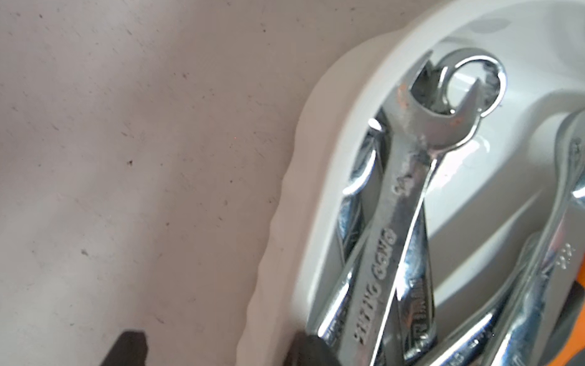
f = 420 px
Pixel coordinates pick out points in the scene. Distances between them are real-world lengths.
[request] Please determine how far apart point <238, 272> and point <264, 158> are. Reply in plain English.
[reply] Roughly 4.3 cm.
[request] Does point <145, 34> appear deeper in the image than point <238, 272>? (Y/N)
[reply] N.
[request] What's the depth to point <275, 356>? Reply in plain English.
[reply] Roughly 10.2 cm.
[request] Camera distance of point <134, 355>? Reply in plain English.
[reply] It's roughly 8.7 cm from the lens.
